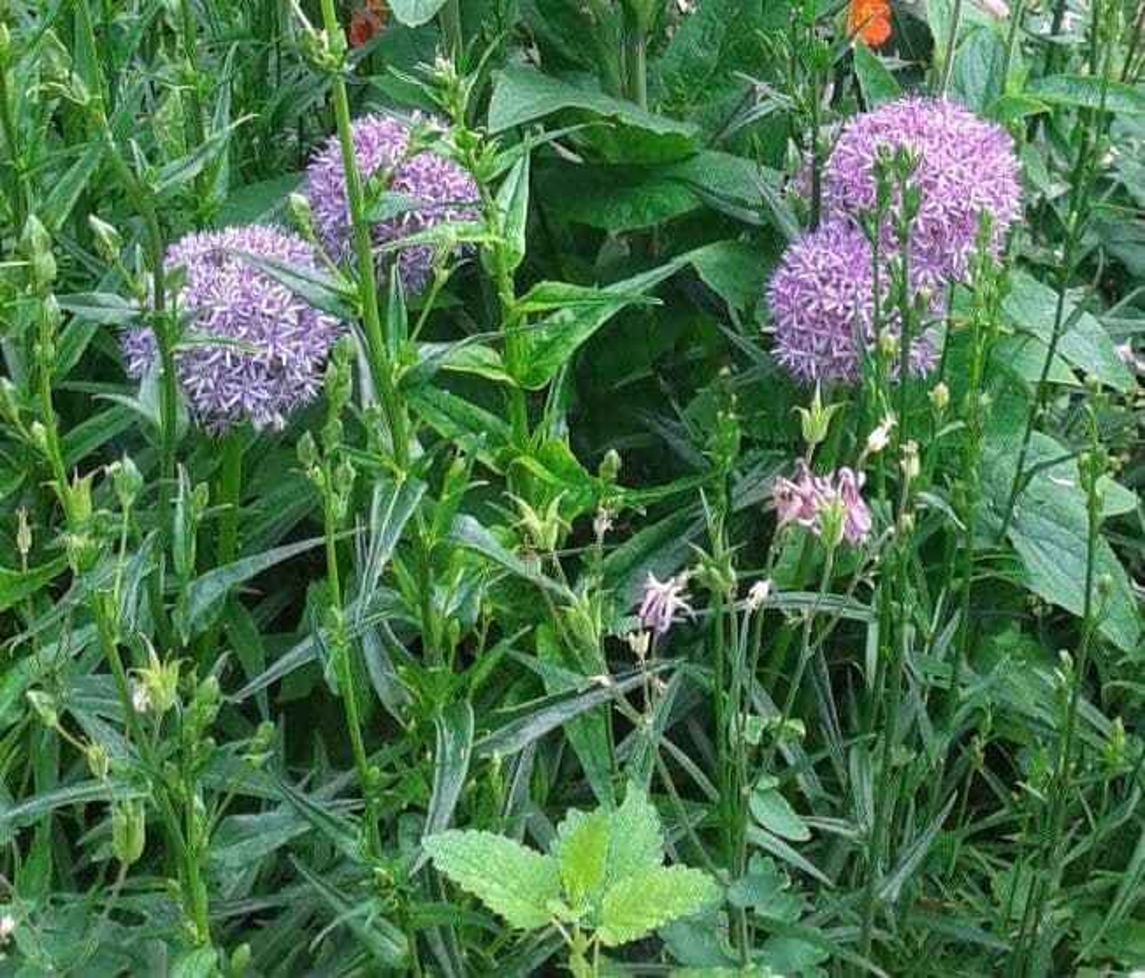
[request] What's the camera depth reading for the green leaf at (1056, 538) in m? Answer in JSON.
[reply] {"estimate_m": 1.36}
[request] Give an estimate of the distance between the green leaf at (1056, 538) and the purple allium flower globe at (246, 323). I need it in m. Answer in JSON.
[reply] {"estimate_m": 0.44}
[request] How wide does the purple allium flower globe at (246, 323) measure in m? Answer in JSON.
[reply] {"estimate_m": 0.10}
[request] In terms of distance to the camera, which is greater: the serrated leaf at (497, 873) or the purple allium flower globe at (246, 323)? Answer in JSON.
[reply] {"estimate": "purple allium flower globe"}
